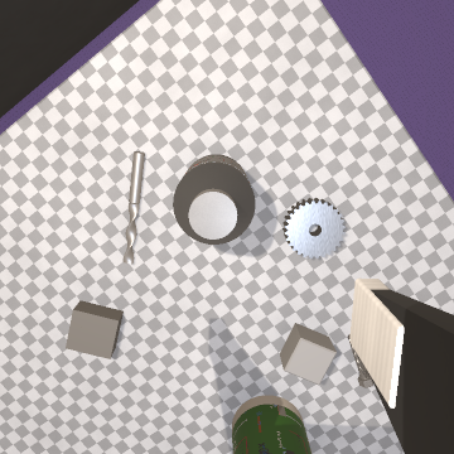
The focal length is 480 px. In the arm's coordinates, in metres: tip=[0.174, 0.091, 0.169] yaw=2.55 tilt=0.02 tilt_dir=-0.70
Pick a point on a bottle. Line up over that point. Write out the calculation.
Bottle: pixel (213, 202)
Going straight down, the gripper lands at: (199, 200)
Error right in the image ≈ 0.008 m
Error up in the image ≈ -0.002 m
Image right, in the arm's axes = (cos(yaw), sin(yaw)) = (cos(2.55), sin(2.55)) = (-0.830, 0.558)
Image up, in the arm's axes = (-sin(yaw), cos(yaw)) = (-0.558, -0.830)
Move = error right · image right + error up · image up = 0.008 · (-0.830, 0.558) + (-0.002) · (-0.558, -0.830) = (-0.006, 0.006) m
Target = tip + move = (0.174, 0.091) + (-0.006, 0.006) = (0.168, 0.097) m
Length of the move = √((-0.006)² + 0.006²) = 0.008 m
Lined up before the move (within 0.02 m)? 0.008 < 0.02, so yes
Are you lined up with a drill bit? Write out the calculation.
Drill bit: pixel (134, 202)
Going straight down, the gripper lands at: (199, 200)
Error right in the image ≈ -0.062 m
Error up in the image ≈ -0.024 m
Image right, in the arm's axes = (cos(yaw), sin(yaw)) = (cos(2.55), sin(2.55)) = (-0.830, 0.558)
Image up, in the arm's axes = (-sin(yaw), cos(yaw)) = (-0.558, -0.830)
Move = error right · image right + error up · image up = -0.062 · (-0.830, 0.558) + (-0.024) · (-0.558, -0.830) = (0.065, -0.015) m
Target = tip + move = (0.174, 0.091) + (0.065, -0.015) = (0.239, 0.076) m
Length of the move = √(0.065² + (-0.015)²) = 0.067 m
Lined up (within 0.02 m)? 0.067 ≥ 0.02, so no
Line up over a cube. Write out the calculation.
Cube: pixel (307, 353)
Going straight down, the gripper lands at: (199, 200)
Error right in the image ≈ 0.091 m
Error up in the image ≈ -0.148 m
Image right, in the arm's axes = (cos(yaw), sin(yaw)) = (cos(2.55), sin(2.55)) = (-0.830, 0.558)
Image up, in the arm's axes = (-sin(yaw), cos(yaw)) = (-0.558, -0.830)
Move = error right · image right + error up · image up = 0.091 · (-0.830, 0.558) + (-0.148) · (-0.558, -0.830) = (0.007, 0.174) m
Target = tip + move = (0.174, 0.091) + (0.007, 0.174) = (0.181, 0.265) m
Length of the move = √(0.007² + 0.174²) = 0.174 m
Lined up before the move (within 0.02 m)? 0.174 ≥ 0.02, so no
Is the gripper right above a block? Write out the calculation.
Block: pixel (93, 329)
Going straight down, the gripper lands at: (199, 200)
Error right in the image ≈ -0.098 m
Error up in the image ≈ -0.139 m
Image right, in the arm's axes = (cos(yaw), sin(yaw)) = (cos(2.55), sin(2.55)) = (-0.830, 0.558)
Image up, in the arm's axes = (-sin(yaw), cos(yaw)) = (-0.558, -0.830)
Move = error right · image right + error up · image up = -0.098 · (-0.830, 0.558) + (-0.139) · (-0.558, -0.830) = (0.159, 0.061) m
Target = tip + move = (0.174, 0.091) + (0.159, 0.061) = (0.333, 0.152) m
Length of the move = √(0.159² + 0.061²) = 0.170 m
Lined up (within 0.02 m)? 0.170 ≥ 0.02, so no
